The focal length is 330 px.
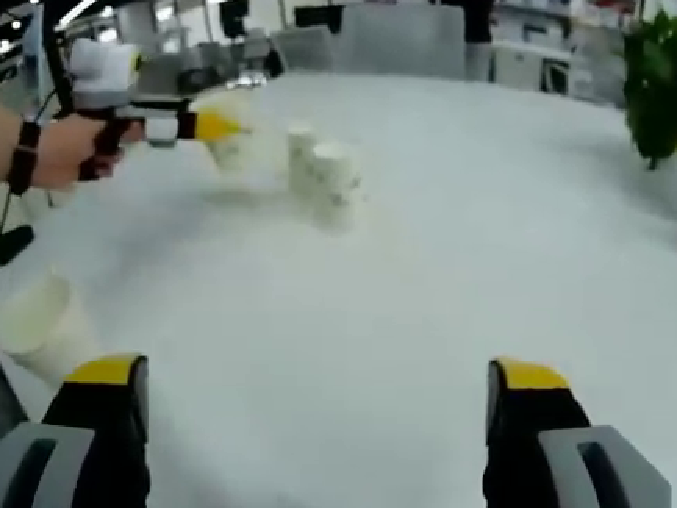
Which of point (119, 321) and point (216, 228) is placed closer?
point (119, 321)

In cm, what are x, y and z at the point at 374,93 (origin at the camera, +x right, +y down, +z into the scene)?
(10.2, -42.6, 81.1)

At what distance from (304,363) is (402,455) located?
9.9 cm

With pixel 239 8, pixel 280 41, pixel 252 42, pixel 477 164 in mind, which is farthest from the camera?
pixel 252 42

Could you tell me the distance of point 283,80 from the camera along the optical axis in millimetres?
1070

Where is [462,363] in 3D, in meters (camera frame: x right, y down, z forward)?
(0.091, 0.082, 0.224)

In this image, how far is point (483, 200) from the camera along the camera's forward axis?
38.2 cm

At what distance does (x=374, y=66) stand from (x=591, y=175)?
0.84 m

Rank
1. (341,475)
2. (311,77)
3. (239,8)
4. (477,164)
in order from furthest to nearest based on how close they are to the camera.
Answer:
(239,8) > (311,77) > (477,164) > (341,475)

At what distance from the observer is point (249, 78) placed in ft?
14.46

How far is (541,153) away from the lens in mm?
480

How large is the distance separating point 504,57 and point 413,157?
2.41 meters

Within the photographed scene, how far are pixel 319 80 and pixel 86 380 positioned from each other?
1.13 meters

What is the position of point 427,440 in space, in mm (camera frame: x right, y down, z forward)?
(58, 120, 183)

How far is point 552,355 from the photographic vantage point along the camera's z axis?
0.21m

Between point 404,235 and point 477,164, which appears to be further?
point 477,164

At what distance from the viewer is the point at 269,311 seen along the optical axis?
0.28 metres

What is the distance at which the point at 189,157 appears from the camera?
56.3 cm

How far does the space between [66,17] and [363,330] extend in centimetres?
671.2

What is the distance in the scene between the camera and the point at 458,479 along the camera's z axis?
15.9 cm

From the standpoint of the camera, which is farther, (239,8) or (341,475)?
(239,8)

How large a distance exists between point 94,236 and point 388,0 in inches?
121.44

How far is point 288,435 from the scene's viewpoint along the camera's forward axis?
0.19 metres
